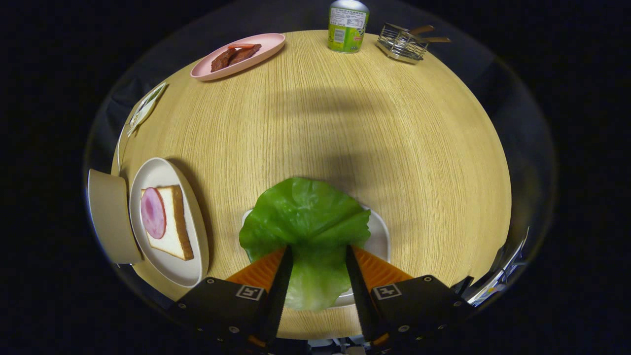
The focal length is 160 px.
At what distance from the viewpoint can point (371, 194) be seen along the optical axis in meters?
0.155

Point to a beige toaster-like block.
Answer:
(111, 217)

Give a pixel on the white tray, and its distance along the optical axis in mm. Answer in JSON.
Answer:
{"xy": [381, 236], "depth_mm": 147}

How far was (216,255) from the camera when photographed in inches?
5.73

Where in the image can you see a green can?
(348, 25)

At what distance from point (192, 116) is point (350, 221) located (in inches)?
11.41

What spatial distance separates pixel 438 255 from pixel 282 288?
0.182 m

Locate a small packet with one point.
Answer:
[145, 108]

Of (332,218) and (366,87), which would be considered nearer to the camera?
(332,218)

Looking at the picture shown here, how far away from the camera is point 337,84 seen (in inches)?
7.13

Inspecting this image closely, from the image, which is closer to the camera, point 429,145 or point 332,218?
point 332,218

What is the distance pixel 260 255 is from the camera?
0.436 feet

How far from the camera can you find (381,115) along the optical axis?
171mm

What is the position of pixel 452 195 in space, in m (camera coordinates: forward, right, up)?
(0.153, 0.167, -0.017)

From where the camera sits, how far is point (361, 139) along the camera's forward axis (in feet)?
0.543

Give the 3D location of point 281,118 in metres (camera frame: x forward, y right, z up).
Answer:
(0.172, -0.045, 0.088)

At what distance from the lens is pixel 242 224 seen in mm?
152

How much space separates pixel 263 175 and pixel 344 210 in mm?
91

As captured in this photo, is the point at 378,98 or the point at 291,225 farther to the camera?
the point at 378,98

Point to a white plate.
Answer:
(162, 170)

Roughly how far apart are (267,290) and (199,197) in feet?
0.502

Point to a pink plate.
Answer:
[241,52]

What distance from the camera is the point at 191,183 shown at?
160 mm
